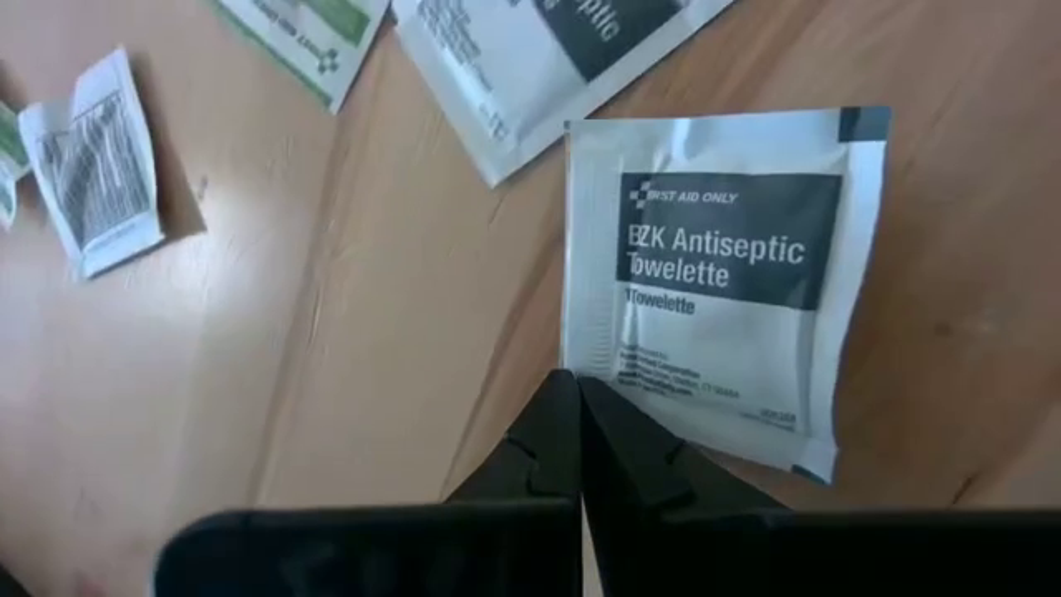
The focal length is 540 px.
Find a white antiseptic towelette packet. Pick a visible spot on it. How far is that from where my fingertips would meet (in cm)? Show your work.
Where the fingertips would meet: at (585, 397), depth ≈ 11.0 cm
White antiseptic towelette packet: at (721, 284), depth ≈ 9.2 cm
Ahead = object depth − fingertip depth = 9.2 − 11.0 = -1.8 cm
Right of the fingertips ≈ 2.2 cm
Down from the fingertips ≈ -2.2 cm
Total distance = √(ahead² + right² + down²) = √((-1.8)² + 2.2² + (-2.2)²) = 3.6 cm
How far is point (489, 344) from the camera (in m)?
0.11
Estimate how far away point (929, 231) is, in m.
0.08
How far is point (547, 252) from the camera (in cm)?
10.4
